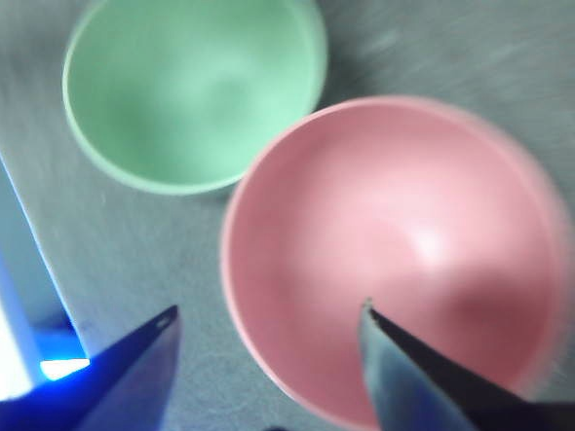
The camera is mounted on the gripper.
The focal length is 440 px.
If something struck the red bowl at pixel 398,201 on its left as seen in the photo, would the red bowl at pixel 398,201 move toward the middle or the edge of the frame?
the edge
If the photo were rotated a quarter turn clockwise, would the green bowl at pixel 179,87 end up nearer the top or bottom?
top
